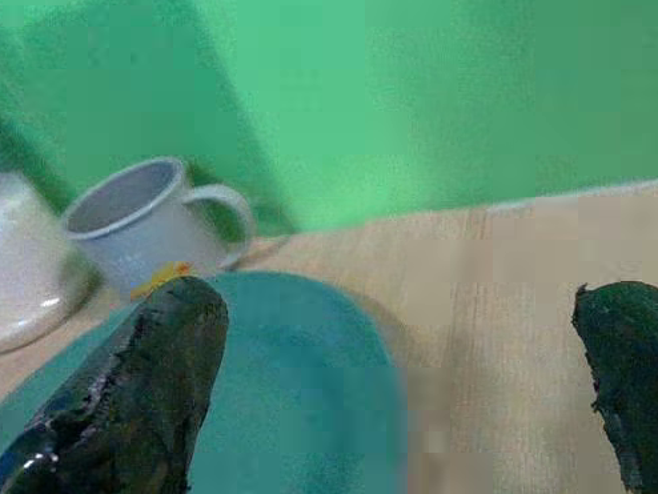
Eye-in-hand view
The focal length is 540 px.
Input: Would you say pixel column 147, row 346 is behind pixel column 412, row 80, depth-wise, from the camera's view?
Output: no
Input: how far away is the mug @ column 139, row 221 from the camera in this shot
Output: roughly 326mm
Input: what depth is pixel column 273, row 232 at
Output: roughly 404mm
Input: Check: pixel column 104, row 27 nearer than 800mm to camera?
Output: yes
Input: I want to know how far pixel column 430, row 211 is from the camera.
Output: roughly 357mm
Input: distance camera pixel column 649, row 302
Output: roughly 76mm
Input: Find the distance between pixel column 245, row 27 and the camera.
Output: roughly 314mm
Input: Estimate the true distance between pixel column 104, row 27 and pixel column 412, row 80.
Output: roughly 191mm
